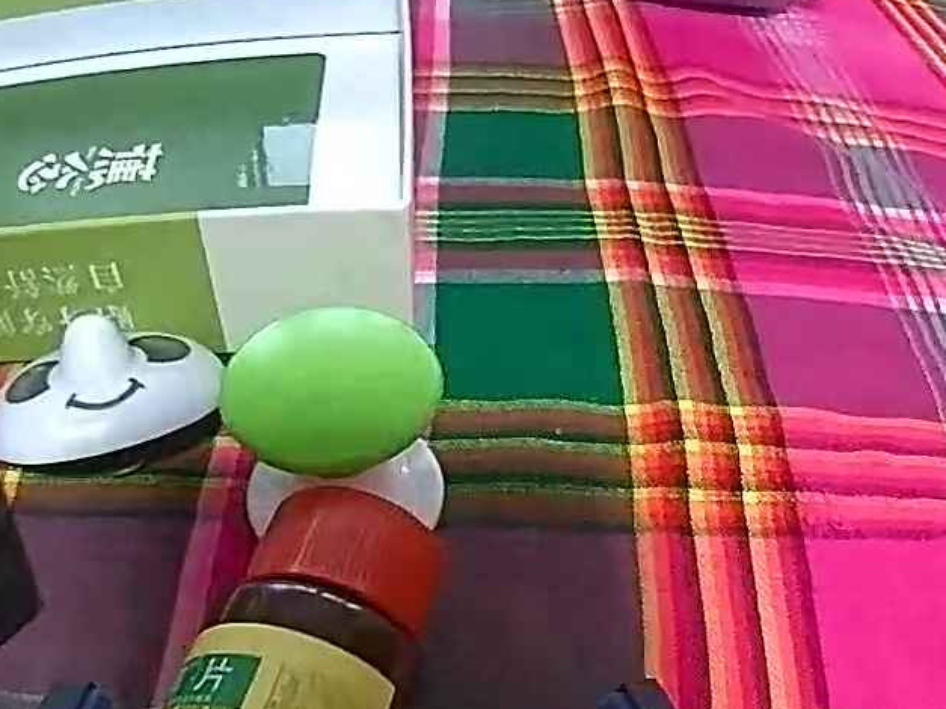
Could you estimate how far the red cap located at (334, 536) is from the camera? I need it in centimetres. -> 12
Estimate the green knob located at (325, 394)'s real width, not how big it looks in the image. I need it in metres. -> 0.03
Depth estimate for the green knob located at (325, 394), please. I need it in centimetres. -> 14
